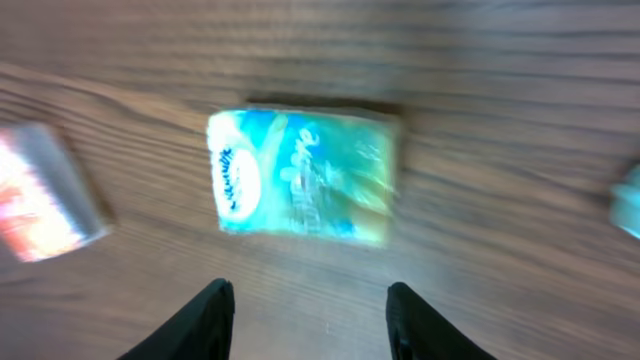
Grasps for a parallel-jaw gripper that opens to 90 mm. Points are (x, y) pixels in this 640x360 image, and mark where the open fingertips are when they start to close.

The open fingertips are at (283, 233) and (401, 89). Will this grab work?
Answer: Yes

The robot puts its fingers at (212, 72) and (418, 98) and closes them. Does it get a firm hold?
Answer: No

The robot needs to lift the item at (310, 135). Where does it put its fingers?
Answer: [[293, 53], [327, 243]]

